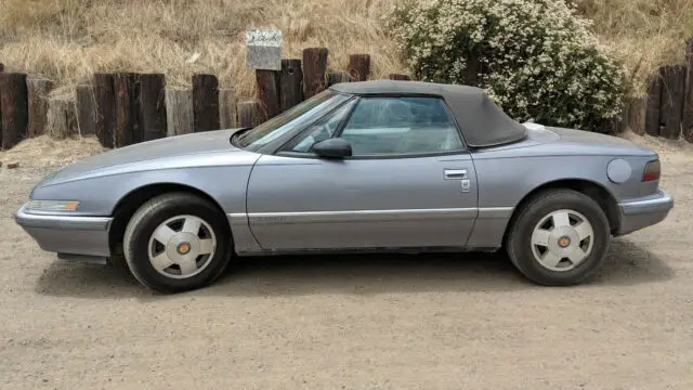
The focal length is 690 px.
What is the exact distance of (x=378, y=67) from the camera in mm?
9297

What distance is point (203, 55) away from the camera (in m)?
9.76

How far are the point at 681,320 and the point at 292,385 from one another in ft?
8.10

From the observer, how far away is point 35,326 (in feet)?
13.5

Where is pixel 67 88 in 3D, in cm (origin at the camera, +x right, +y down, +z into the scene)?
(-353, -135, 873)

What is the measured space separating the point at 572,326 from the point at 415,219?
3.92 feet

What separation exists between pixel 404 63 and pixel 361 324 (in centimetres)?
586

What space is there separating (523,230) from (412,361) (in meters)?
1.47

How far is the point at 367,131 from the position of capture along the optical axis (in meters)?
4.74

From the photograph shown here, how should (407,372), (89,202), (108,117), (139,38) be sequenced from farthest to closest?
(139,38) → (108,117) → (89,202) → (407,372)

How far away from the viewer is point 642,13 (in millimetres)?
11273

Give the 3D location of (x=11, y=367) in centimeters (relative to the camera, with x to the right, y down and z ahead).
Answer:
(-177, 91, 364)

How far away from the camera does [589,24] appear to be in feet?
31.4

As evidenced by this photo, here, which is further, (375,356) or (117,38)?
(117,38)

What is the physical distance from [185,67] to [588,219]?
637 cm

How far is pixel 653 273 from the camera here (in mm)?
5059

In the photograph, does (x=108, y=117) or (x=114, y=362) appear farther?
(x=108, y=117)

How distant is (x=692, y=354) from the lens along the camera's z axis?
3.81 m

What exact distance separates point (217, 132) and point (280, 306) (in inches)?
70.8

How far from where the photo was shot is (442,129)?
480 centimetres

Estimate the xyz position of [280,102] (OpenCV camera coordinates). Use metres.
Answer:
(-0.79, -1.12, 8.34)

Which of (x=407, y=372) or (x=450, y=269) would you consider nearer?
(x=407, y=372)

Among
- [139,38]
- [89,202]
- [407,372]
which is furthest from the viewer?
[139,38]
